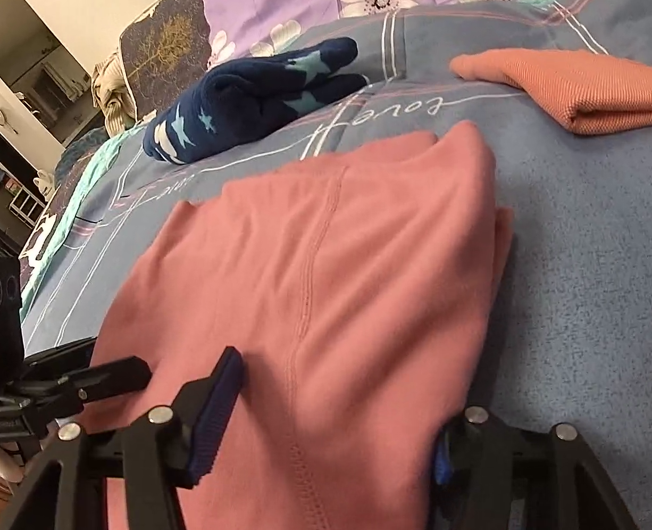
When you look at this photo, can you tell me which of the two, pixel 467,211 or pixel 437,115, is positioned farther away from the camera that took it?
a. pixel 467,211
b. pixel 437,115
b. pixel 437,115
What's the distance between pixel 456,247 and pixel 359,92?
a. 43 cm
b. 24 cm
b. 24 cm
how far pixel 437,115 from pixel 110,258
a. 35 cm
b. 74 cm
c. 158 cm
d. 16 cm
a. 35 cm
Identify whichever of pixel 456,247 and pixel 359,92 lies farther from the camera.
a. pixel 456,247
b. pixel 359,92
b. pixel 359,92
